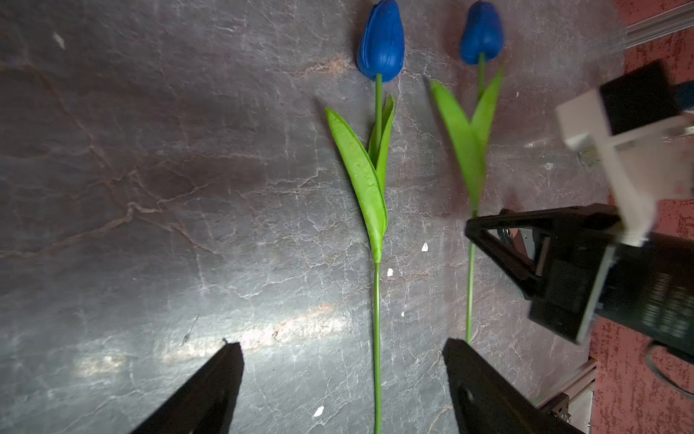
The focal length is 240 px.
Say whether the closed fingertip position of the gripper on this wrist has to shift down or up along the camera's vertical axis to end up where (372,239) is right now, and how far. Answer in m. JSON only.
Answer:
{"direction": "up", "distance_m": 0.032}

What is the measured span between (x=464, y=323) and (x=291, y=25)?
320 mm

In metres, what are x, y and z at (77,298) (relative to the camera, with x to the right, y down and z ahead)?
(-0.125, 0.037, 0.114)

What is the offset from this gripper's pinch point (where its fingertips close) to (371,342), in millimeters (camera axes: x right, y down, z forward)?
(24, 53, 117)

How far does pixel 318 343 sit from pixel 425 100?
21.8cm

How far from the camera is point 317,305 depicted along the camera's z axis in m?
0.181

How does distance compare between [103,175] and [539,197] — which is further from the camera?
[539,197]

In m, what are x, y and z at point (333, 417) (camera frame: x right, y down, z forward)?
(-0.009, 0.152, 0.195)

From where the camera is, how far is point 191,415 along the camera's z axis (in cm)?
6.5

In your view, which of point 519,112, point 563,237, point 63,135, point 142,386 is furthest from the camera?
point 519,112

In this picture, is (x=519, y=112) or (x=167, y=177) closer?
(x=167, y=177)

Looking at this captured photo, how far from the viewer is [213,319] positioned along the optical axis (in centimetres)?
14.5

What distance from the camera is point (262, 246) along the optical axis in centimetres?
15.8

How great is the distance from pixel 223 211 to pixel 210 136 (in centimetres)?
4.0

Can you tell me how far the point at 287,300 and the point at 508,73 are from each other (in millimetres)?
352

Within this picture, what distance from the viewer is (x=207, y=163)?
0.139 metres

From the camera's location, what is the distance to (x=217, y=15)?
0.448 ft

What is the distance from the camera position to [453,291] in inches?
10.62

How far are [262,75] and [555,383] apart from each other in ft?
2.176

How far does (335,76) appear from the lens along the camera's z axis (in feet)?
0.582

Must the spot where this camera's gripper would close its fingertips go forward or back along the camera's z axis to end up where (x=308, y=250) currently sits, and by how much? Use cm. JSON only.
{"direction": "forward", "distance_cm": 7.9}

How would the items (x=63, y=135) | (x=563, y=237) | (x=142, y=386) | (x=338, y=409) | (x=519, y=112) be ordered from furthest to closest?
(x=519, y=112), (x=338, y=409), (x=563, y=237), (x=142, y=386), (x=63, y=135)

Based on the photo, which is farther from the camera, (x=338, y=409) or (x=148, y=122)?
(x=338, y=409)

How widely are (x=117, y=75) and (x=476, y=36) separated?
264mm

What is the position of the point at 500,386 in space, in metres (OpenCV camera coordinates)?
(0.044, 0.045, 0.069)

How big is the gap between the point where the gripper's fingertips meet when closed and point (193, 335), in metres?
0.099

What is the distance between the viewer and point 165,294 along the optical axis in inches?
5.20
